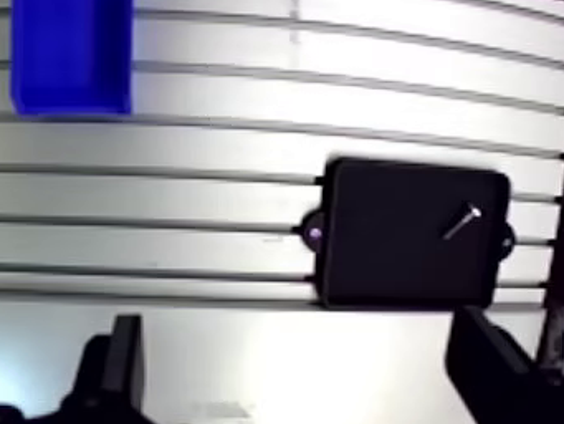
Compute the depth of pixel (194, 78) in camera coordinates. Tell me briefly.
22.9 inches from the camera.
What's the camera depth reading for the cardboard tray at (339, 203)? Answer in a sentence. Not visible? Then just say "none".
none
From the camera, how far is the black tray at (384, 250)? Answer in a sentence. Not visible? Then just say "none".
Its depth is about 25.4 inches.
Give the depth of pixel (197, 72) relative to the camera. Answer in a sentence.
It's about 23.0 inches away.
